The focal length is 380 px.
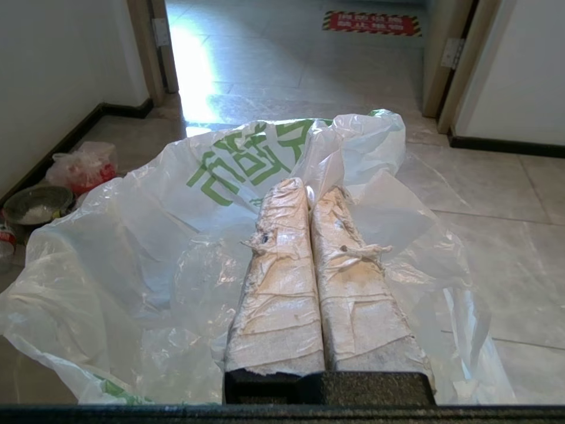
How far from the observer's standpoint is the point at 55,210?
40.75 inches

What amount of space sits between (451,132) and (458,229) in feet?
1.576

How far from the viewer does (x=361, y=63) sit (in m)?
1.975

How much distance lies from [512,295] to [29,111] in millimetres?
1454

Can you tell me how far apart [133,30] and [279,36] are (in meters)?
1.104

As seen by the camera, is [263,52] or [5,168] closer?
[5,168]

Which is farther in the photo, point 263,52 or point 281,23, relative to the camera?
point 281,23

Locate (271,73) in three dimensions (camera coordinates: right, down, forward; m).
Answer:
(-0.057, -0.678, 1.865)

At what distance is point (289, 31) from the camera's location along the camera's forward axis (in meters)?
2.330

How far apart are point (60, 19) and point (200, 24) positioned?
1301mm

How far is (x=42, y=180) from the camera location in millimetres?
1224

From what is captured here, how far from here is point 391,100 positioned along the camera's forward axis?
1.673 m

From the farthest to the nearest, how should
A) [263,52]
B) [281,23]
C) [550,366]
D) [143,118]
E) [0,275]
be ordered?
[281,23] > [263,52] > [143,118] > [0,275] > [550,366]

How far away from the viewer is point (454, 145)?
1407 millimetres

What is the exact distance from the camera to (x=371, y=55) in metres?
2.062

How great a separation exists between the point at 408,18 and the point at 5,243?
261.6cm

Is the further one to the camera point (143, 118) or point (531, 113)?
point (143, 118)

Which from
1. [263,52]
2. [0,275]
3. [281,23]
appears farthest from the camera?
[281,23]

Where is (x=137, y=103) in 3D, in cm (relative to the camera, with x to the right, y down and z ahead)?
(-57.8, -43.1, 149.5)

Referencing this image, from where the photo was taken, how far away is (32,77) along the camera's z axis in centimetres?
114.5

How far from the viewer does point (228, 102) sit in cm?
162.7

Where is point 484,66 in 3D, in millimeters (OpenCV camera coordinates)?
(641, -463, 1222)

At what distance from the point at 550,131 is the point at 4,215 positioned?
1.714 metres
